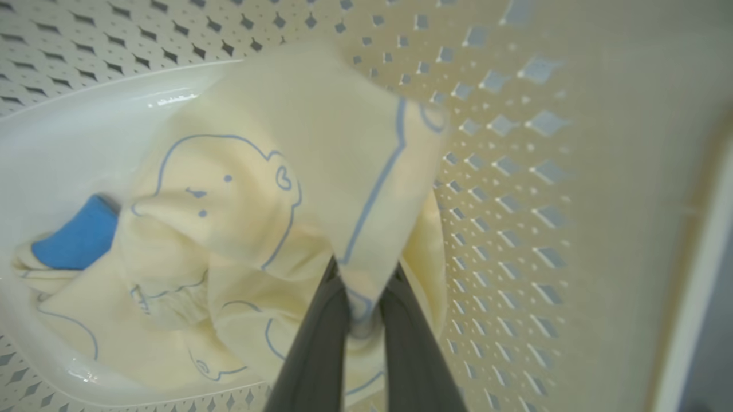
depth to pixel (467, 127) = 178 mm.
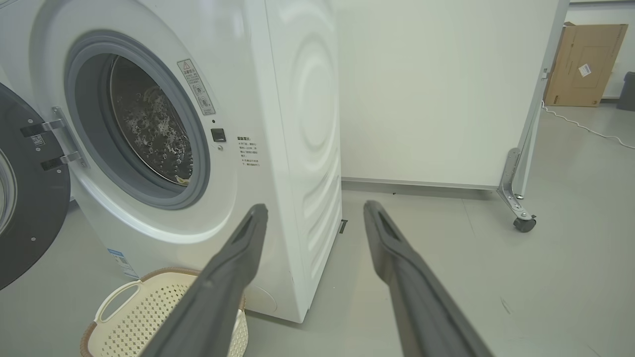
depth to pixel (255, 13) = 298 mm.
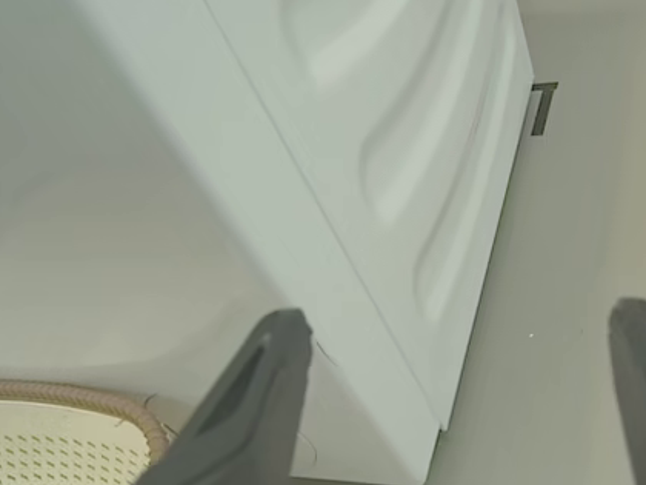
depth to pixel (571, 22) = 786 mm.
